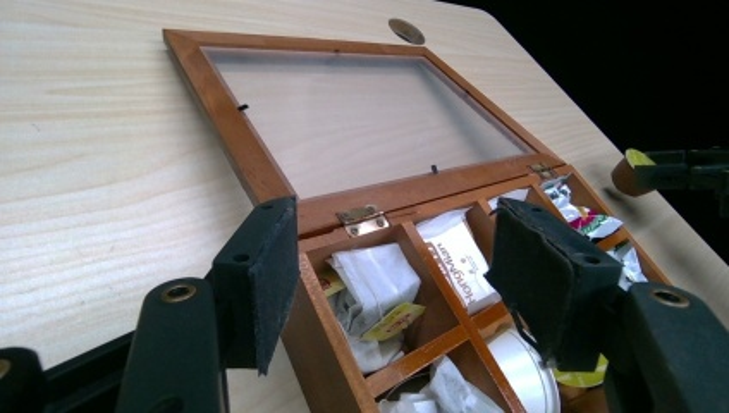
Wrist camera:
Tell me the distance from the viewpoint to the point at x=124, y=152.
approximately 20.6 cm
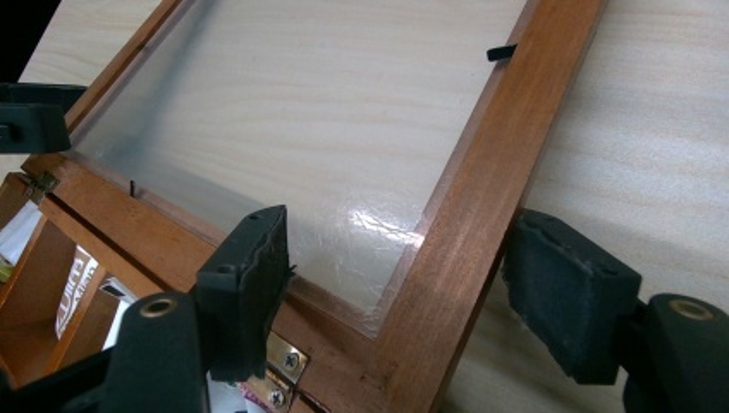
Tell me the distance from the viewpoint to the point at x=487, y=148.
approximately 9.9 cm
